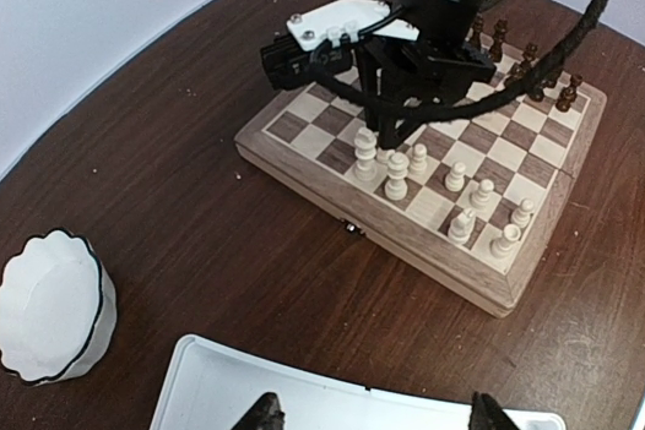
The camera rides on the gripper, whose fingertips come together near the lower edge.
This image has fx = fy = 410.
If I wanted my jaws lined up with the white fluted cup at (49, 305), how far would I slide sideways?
0.304 meters left.
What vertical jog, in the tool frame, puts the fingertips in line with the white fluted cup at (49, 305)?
0.124 meters down.
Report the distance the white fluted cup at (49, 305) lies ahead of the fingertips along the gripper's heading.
About 0.164 meters.
